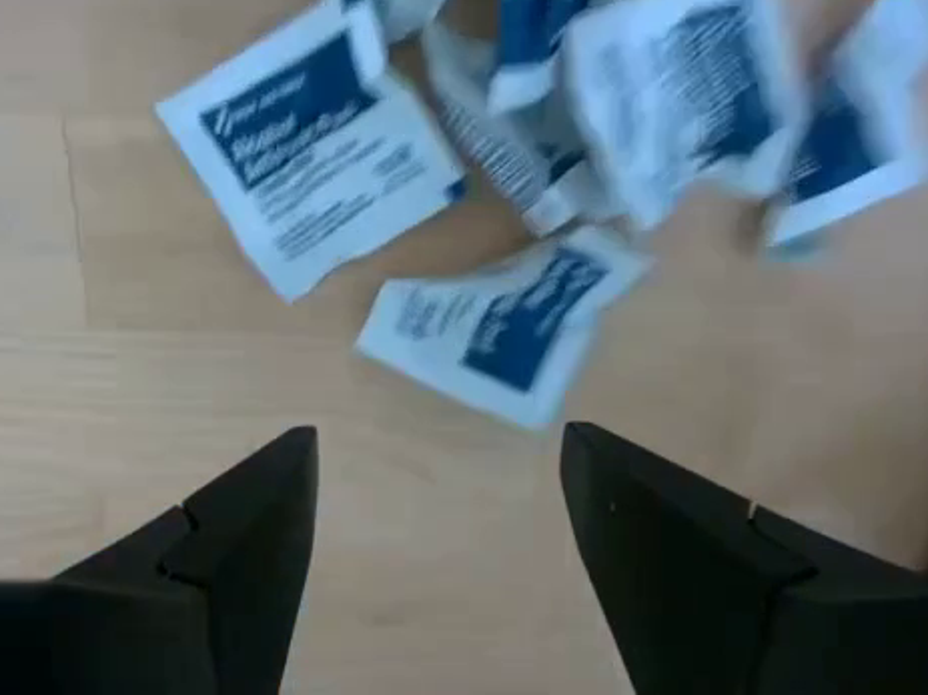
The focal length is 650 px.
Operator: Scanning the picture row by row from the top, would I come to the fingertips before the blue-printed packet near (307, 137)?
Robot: No.
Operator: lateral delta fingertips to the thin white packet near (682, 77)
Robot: 48 mm right.
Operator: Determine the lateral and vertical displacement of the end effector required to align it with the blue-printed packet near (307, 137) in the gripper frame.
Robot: 25 mm left; 48 mm up.
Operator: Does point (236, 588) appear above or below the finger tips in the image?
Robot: Below.
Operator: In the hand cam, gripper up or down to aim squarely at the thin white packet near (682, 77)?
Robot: Up.
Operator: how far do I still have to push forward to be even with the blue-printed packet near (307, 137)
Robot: 42 mm.
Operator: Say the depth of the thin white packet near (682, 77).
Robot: 123 mm.
